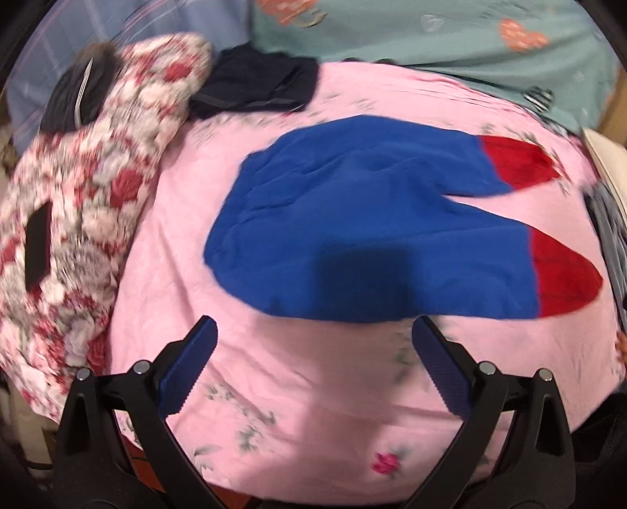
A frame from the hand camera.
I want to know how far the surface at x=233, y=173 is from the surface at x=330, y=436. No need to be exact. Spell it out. fifteen inches
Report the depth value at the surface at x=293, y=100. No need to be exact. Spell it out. fifteen inches
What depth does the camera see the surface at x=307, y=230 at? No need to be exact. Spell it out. ten inches
